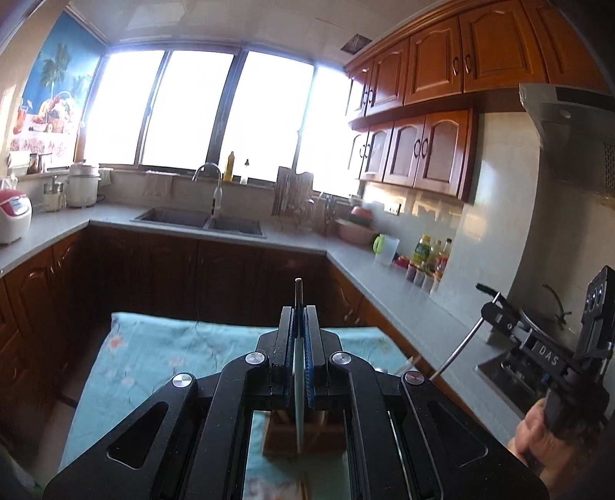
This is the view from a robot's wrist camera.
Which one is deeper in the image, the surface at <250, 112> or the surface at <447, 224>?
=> The surface at <250, 112>.
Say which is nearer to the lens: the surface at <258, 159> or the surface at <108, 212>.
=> The surface at <108, 212>.
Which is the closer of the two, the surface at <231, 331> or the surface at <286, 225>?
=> The surface at <231, 331>.
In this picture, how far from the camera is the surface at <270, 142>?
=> About 177 centimeters.
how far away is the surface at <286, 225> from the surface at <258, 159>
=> About 61 centimeters.
